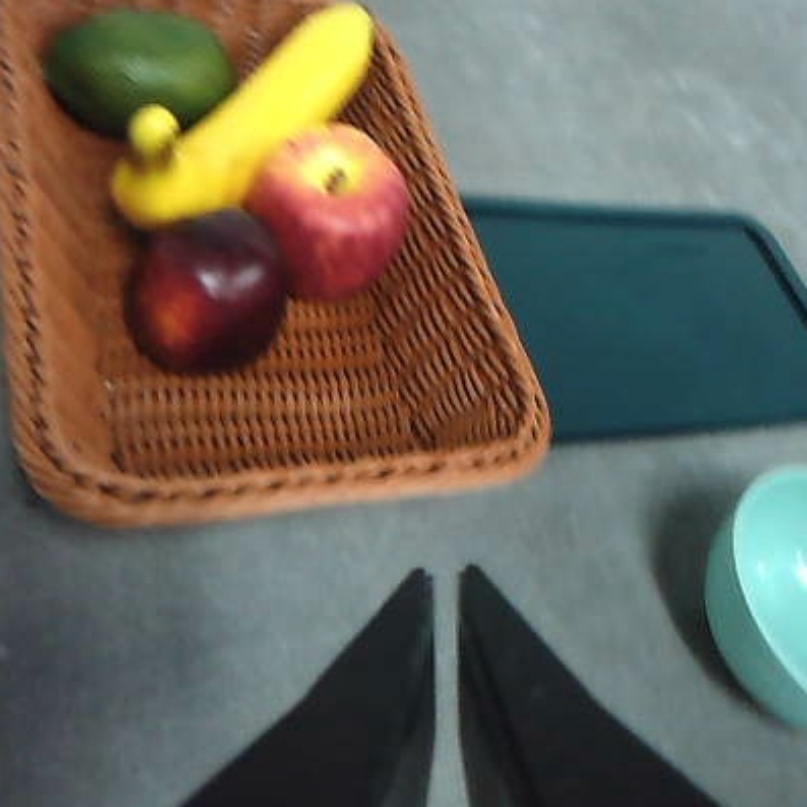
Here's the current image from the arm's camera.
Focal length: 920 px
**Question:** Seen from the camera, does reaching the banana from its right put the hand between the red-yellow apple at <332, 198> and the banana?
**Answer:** yes

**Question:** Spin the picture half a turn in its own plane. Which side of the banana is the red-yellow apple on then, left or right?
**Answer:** left

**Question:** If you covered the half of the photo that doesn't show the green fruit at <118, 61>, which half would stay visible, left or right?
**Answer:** left

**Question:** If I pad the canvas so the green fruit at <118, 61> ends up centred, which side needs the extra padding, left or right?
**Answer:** left

